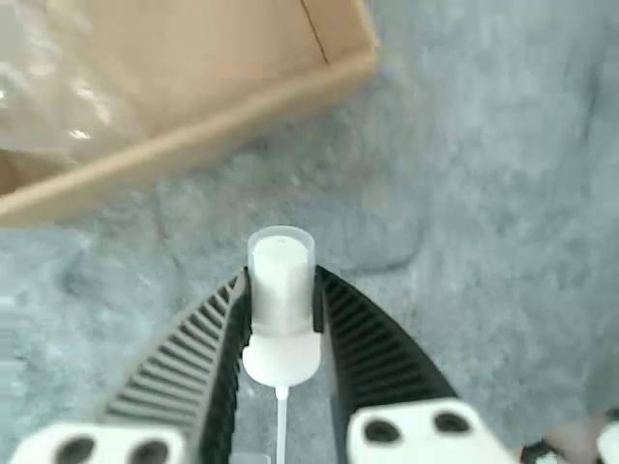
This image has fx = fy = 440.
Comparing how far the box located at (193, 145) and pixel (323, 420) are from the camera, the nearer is the box located at (193, 145).
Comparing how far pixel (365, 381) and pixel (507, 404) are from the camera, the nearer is pixel (365, 381).
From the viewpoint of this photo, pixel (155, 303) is 205 mm away.
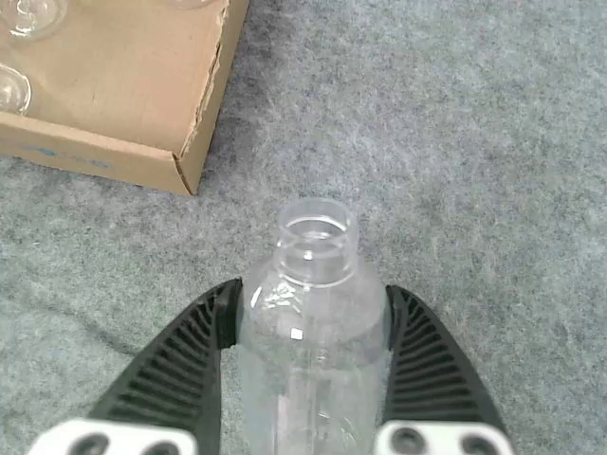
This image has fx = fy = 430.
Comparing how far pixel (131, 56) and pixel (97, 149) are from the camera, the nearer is pixel (97, 149).
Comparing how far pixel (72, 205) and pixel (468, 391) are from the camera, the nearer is pixel (468, 391).
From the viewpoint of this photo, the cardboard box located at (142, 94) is 231 mm away.
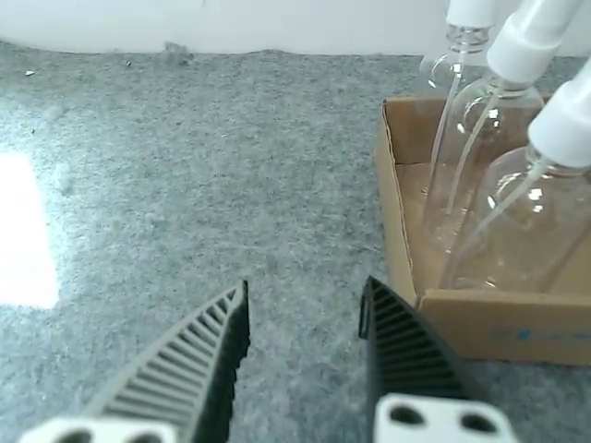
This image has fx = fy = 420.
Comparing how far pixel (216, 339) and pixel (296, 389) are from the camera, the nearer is pixel (216, 339).
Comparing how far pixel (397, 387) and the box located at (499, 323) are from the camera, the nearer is pixel (397, 387).
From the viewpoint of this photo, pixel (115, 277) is 252 mm away.
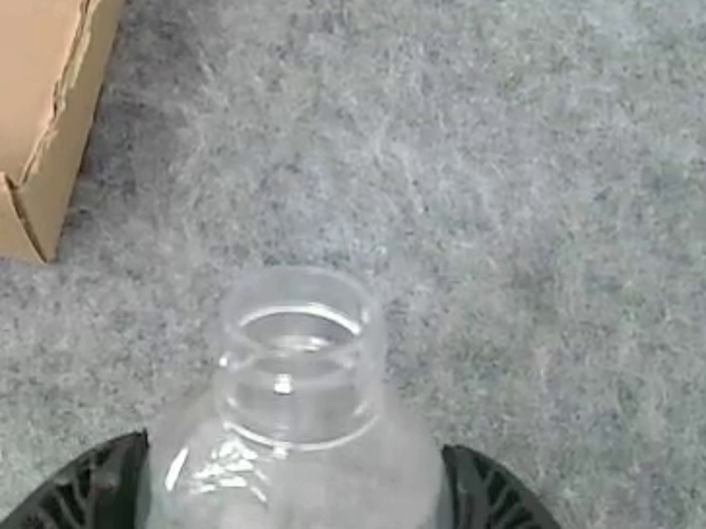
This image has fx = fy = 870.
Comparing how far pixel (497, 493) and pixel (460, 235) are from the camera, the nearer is pixel (497, 493).
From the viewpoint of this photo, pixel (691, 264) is 247 mm away.
